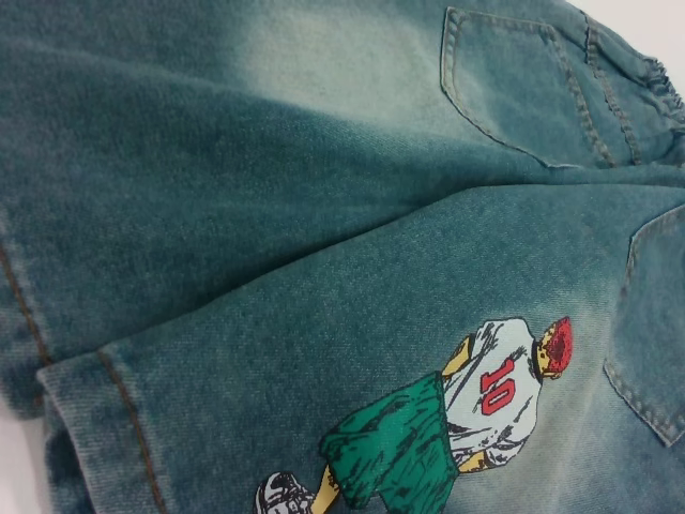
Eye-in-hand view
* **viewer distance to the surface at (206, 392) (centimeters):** 19
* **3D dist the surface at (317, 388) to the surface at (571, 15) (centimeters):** 32
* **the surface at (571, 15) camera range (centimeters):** 41
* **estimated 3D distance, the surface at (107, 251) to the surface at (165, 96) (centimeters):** 6
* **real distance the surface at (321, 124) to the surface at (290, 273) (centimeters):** 7
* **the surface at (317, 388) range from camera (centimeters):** 21
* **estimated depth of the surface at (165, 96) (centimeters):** 22
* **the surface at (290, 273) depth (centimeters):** 21
